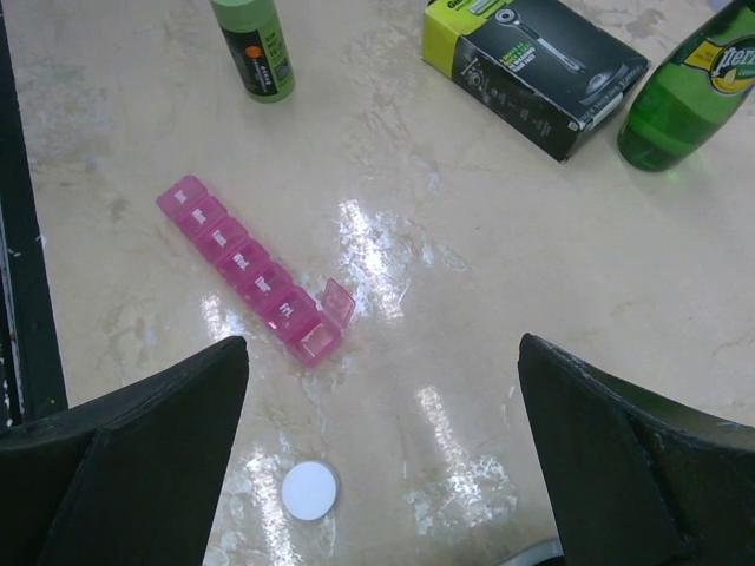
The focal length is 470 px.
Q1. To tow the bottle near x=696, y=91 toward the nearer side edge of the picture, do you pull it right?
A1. Yes

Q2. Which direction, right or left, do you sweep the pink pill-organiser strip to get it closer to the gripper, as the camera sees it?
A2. Right

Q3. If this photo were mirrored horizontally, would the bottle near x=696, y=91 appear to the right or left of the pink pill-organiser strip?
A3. Left

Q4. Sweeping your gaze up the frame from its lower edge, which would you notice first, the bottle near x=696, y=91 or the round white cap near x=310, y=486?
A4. The round white cap

